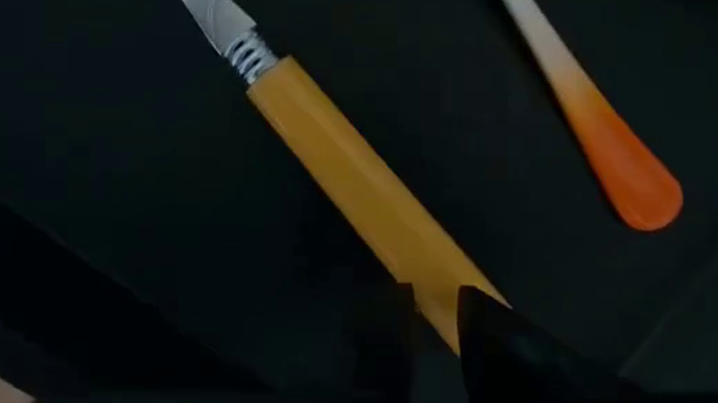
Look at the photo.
**Question:** sideways and vertical correction to aim the gripper at the handle at (417, 251)? [inches] Tell me briefly.
**Answer:** Adjust 0.2 inches left and 0.7 inches up.

